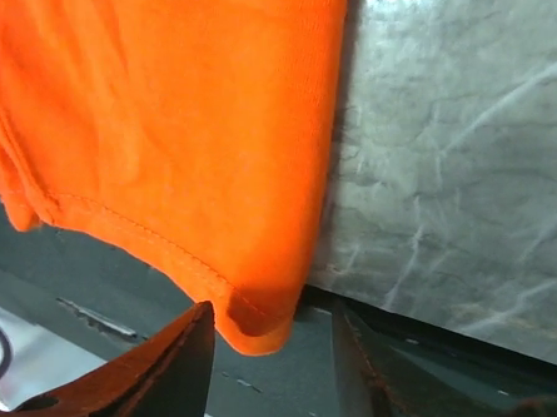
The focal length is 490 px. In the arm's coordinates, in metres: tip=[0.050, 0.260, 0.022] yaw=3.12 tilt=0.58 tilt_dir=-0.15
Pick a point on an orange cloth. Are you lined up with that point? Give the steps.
Orange cloth: pixel (142, 100)
Where the gripper would land: (271, 315)
Error right in the picture ≈ -0.045 m
Error up in the picture ≈ 0.054 m
Picture right, in the arm's axes = (cos(yaw), sin(yaw)) = (cos(3.12), sin(3.12)) = (-1.000, 0.022)
Picture up, in the arm's axes = (-sin(yaw), cos(yaw)) = (-0.022, -1.000)
Move = error right × picture right + error up × picture up = -0.045 × (-1.000, 0.022) + 0.054 × (-0.022, -1.000) = (0.044, -0.055) m
New position = tip + move = (0.050, 0.260) + (0.044, -0.055) = (0.094, 0.205) m
Length of the move = √(0.044² + (-0.055)²) = 0.070 m
Lined up (within 0.02 m)? 0.070 ≥ 0.02, so no
